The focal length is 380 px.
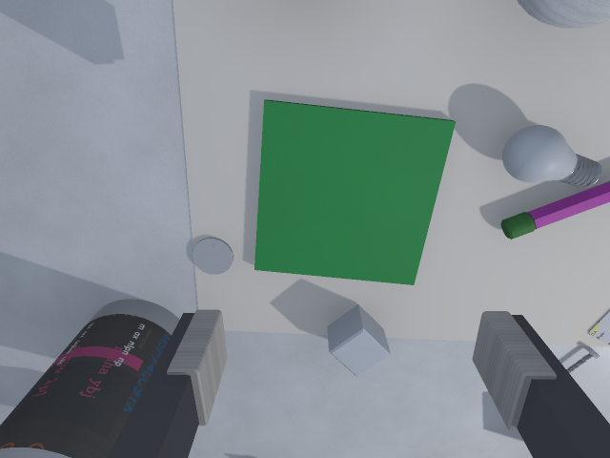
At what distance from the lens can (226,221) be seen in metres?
0.21

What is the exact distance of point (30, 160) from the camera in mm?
194

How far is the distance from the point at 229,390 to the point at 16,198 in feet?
0.56

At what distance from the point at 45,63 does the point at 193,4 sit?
7.5 centimetres

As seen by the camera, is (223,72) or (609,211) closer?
(223,72)

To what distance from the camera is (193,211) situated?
0.20 metres

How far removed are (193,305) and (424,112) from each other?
167 mm

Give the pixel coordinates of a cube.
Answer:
(357, 341)

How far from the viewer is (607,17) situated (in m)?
0.13

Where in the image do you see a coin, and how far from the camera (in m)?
[213,256], 0.212 m

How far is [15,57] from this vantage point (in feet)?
0.57

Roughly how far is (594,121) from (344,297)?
0.15m

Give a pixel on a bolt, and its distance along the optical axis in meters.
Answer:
(583, 360), 0.236 meters

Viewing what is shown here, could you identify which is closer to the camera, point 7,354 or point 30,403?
point 30,403

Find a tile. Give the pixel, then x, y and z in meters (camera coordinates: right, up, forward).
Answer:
[347,191], at (0.022, 0.019, 0.193)

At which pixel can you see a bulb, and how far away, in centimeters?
(547,158), 16.4 centimeters

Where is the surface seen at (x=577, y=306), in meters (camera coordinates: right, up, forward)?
(0.161, -0.046, 0.225)

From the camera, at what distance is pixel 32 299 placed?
0.747 ft

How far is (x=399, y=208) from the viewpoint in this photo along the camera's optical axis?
0.20 metres

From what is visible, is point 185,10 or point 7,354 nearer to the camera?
point 185,10

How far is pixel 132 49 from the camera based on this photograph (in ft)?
0.57

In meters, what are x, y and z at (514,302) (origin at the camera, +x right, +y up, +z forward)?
(0.124, -0.044, 0.225)
